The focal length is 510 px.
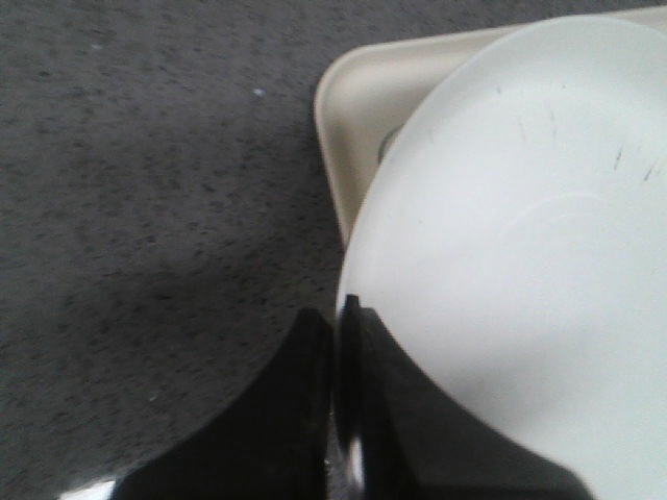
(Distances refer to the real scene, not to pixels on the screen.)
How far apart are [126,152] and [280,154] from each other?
2.67 inches

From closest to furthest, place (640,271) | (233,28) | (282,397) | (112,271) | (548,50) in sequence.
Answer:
(282,397), (548,50), (640,271), (112,271), (233,28)

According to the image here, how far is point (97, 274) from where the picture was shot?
0.213 metres

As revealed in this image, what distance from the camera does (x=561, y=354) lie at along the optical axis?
161 millimetres

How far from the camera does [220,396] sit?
0.212 meters

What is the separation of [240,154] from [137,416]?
4.67 inches

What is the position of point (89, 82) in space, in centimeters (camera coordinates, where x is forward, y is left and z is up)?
(22.9, 10.9, 6.4)

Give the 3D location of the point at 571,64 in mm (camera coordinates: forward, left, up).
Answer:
(158, -73, 50)

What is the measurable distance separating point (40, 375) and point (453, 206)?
0.562ft

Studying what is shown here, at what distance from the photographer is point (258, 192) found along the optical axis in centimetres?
23.4

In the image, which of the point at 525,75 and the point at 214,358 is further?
the point at 214,358

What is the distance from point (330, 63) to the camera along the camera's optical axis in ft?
0.834

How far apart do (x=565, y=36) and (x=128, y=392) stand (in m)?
0.201

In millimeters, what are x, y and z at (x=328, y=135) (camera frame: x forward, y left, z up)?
(239, 3, 43)

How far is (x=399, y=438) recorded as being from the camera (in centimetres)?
6.6

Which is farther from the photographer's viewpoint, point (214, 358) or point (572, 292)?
point (214, 358)

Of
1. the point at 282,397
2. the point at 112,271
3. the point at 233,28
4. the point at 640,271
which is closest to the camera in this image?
the point at 282,397

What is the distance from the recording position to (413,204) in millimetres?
146

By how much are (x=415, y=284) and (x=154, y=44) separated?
0.175 metres

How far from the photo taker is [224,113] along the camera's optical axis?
23.9 cm

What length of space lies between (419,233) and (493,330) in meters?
0.038

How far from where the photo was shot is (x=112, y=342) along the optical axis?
0.209 meters

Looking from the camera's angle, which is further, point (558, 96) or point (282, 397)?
point (558, 96)
